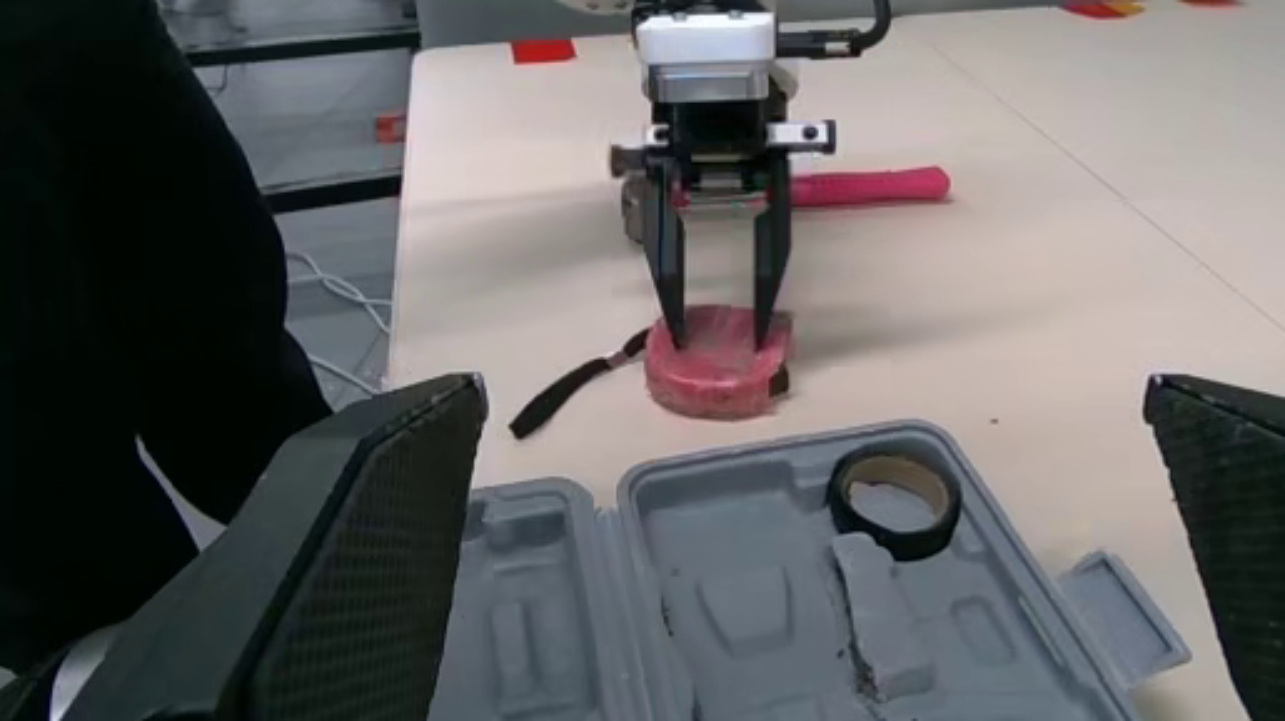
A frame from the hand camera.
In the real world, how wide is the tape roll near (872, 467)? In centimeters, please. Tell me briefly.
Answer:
Looks like 4.3 centimeters.
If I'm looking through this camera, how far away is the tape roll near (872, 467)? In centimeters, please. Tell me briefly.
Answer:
About 32.9 centimeters from the camera.
